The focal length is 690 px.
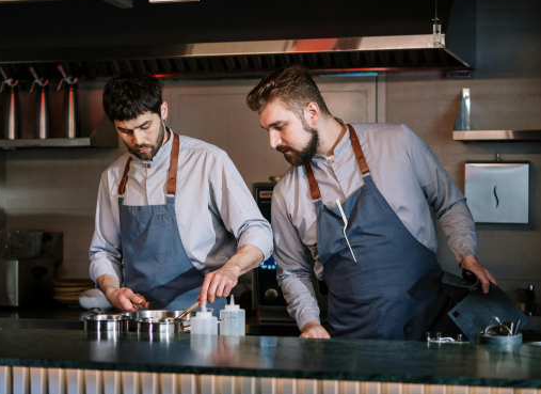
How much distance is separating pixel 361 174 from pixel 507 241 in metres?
1.75

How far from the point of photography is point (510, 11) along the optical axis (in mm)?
3839

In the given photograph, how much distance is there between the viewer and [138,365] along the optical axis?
1.53 metres

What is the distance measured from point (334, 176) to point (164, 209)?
25.1 inches

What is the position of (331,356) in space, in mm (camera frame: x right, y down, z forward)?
(142, 371, 1599)

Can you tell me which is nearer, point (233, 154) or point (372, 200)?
point (372, 200)

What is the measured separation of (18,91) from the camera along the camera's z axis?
458 cm

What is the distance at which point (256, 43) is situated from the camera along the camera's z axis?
329cm

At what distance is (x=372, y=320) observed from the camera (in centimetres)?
238

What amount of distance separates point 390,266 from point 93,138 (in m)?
2.39

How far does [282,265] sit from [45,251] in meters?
2.43

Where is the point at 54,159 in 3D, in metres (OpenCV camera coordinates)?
(-1.43, -0.25, 4.62)

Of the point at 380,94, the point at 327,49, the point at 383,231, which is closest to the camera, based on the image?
the point at 383,231

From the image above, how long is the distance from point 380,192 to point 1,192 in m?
3.12

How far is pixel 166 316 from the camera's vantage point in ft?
6.94

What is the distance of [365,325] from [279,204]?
542 mm

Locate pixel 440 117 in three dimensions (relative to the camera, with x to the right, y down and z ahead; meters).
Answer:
(0.99, -0.46, 3.96)

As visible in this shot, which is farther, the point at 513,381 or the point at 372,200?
the point at 372,200

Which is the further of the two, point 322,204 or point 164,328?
point 322,204

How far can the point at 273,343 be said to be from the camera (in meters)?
1.79

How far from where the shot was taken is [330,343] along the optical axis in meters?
1.79

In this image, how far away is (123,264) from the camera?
2692 millimetres

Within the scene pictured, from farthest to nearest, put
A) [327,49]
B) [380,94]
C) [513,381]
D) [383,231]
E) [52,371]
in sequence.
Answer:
[380,94] > [327,49] > [383,231] > [52,371] > [513,381]
